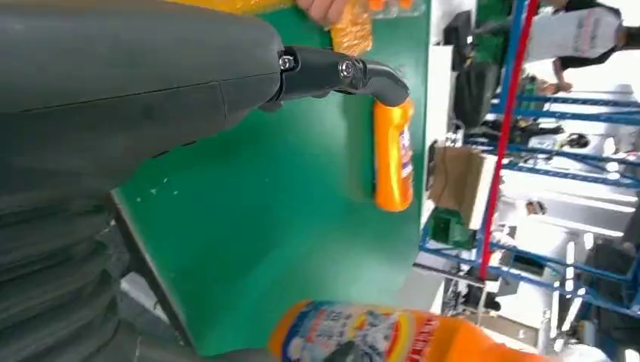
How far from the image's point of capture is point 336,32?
44.2cm

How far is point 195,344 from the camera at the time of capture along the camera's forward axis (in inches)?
14.41
